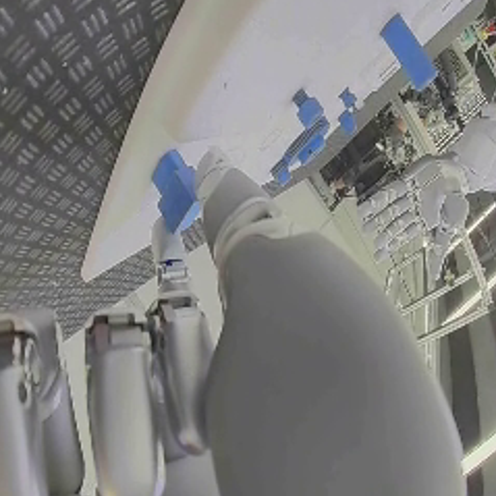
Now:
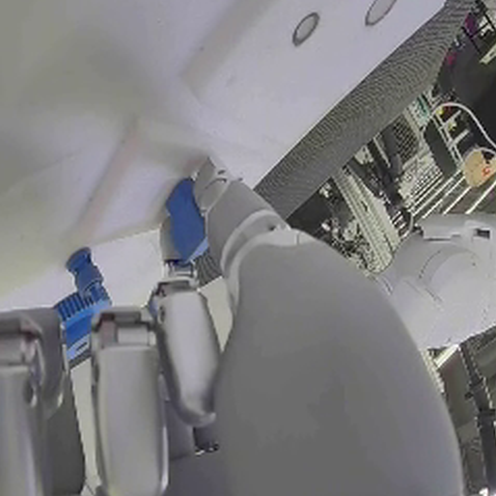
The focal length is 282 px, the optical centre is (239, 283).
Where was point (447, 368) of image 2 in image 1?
[494, 294]
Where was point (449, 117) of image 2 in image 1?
[494, 41]
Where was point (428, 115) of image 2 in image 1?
[473, 39]
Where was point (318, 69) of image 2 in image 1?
[437, 17]
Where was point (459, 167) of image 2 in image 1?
out of view
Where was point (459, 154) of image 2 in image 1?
out of view
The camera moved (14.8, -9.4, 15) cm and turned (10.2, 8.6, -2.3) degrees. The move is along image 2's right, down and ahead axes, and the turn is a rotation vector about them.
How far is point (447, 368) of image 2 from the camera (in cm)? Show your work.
Match in image 1: (494, 294)
Lens distortion: too large to triangulate
Depth by eye ~ 263.0 cm
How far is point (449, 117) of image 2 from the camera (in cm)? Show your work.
Match in image 1: (494, 41)
Lens distortion: too large to triangulate
Depth by eye ~ 279.8 cm
